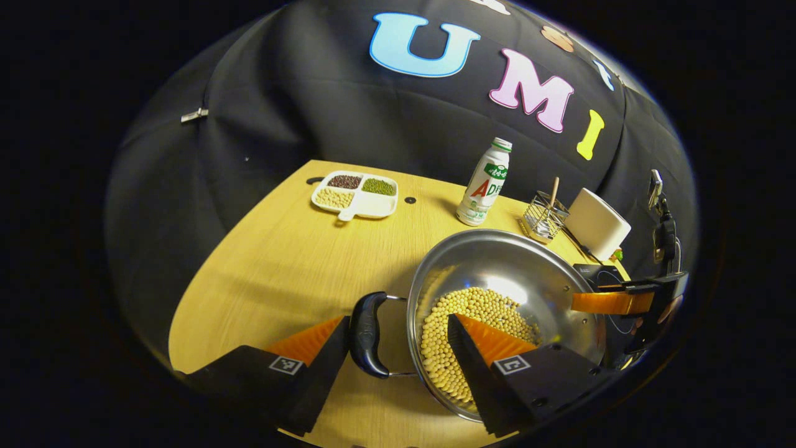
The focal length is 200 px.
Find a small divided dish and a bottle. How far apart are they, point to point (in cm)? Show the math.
Small divided dish: at (371, 204), depth ≈ 35.6 cm
Bottle: at (487, 179), depth ≈ 33.5 cm
Difference across the image ≈ 22.2 cm
Depth difference = 35.6 − 33.5 = 2.1 cm
Distance = √(difference across the image² + depth difference²) = √(22.2² + 2.1²) = 22.3 cm
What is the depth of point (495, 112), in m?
0.493
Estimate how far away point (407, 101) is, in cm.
46.8
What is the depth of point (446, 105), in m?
0.483
